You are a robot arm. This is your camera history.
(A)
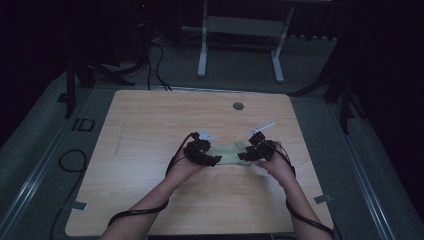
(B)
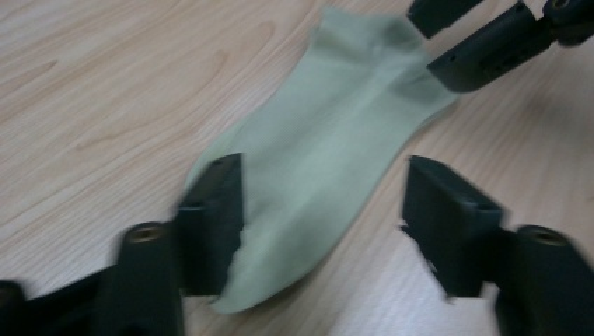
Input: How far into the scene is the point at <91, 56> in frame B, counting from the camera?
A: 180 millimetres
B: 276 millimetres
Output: A
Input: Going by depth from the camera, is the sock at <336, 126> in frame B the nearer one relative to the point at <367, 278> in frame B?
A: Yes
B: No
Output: B
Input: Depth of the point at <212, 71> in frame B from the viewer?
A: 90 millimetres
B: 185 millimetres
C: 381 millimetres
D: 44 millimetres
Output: B
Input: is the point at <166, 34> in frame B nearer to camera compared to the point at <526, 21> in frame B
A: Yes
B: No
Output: B
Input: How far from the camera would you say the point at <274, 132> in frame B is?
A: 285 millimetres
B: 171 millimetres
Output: B
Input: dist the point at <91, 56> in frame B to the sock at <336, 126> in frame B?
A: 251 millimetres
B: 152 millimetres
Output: B
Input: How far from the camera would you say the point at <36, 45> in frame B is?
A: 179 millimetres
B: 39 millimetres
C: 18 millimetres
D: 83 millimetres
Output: A
